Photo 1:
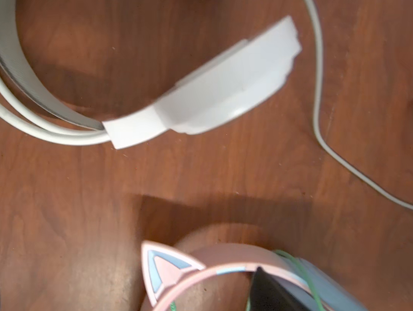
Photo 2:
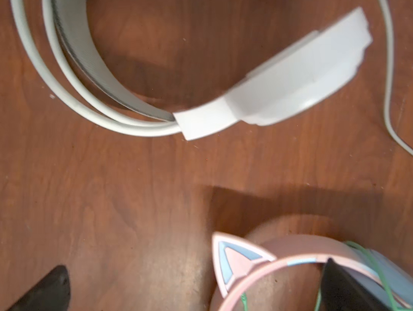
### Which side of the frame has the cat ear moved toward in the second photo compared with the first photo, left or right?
Right

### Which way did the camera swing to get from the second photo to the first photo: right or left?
Right

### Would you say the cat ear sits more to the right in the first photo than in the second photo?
No

